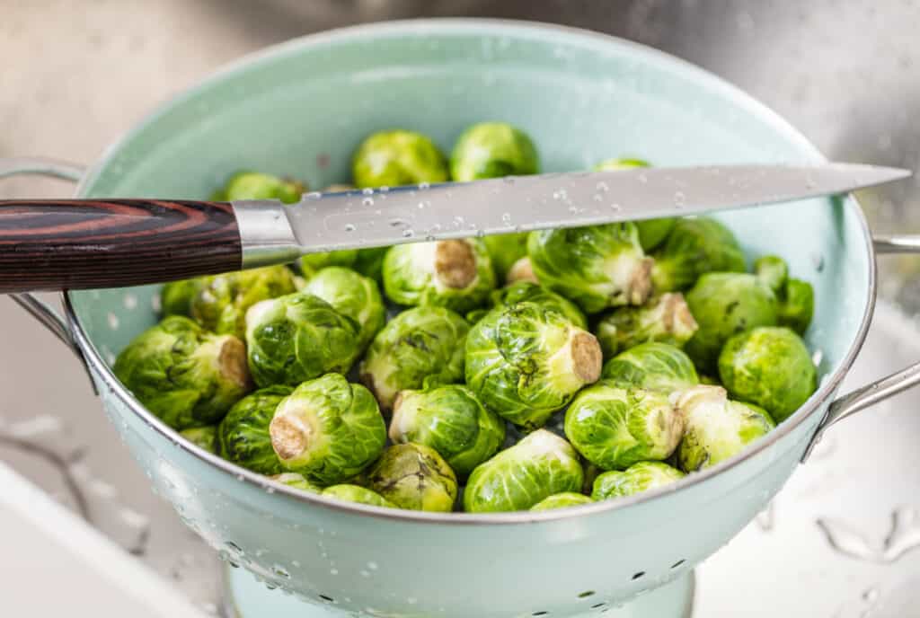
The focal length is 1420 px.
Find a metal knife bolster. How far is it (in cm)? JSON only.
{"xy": [265, 233], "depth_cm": 37.3}
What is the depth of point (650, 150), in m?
0.483
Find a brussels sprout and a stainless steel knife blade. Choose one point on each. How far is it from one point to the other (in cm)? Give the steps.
Brussels sprout: pixel (184, 373), depth ≈ 40.5 cm
Stainless steel knife blade: pixel (532, 204), depth ≈ 39.6 cm
Gap across the image ≈ 10.9 cm
Depth gap = 40.5 - 39.6 = 0.9 cm
Distance = sqrt(gap across the image^2 + depth gap^2) = sqrt(10.9^2 + 0.9^2) = 10.9 cm
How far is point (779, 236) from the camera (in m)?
0.455
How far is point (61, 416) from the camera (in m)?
0.508
